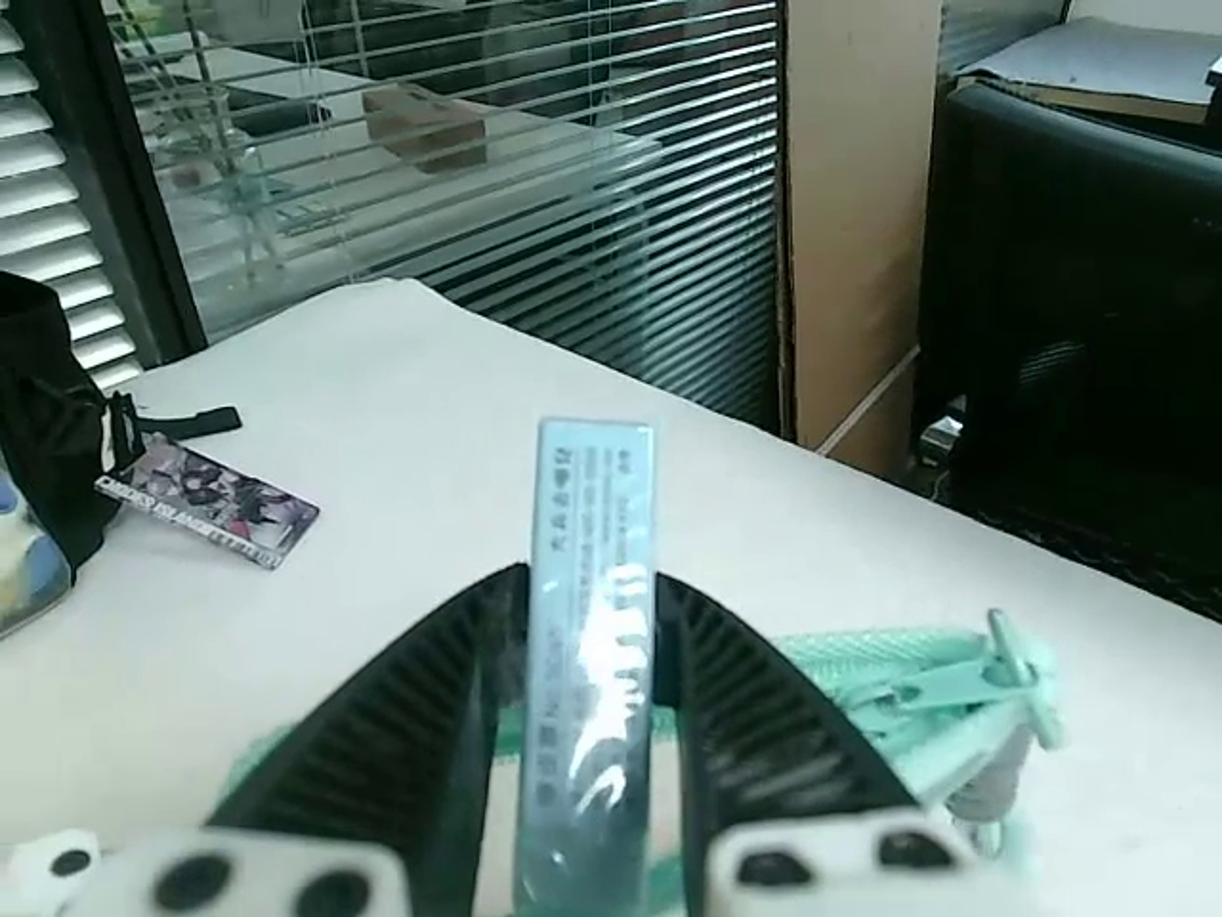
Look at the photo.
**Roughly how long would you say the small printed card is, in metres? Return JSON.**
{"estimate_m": 0.092}

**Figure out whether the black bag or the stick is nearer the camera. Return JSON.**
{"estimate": "stick"}

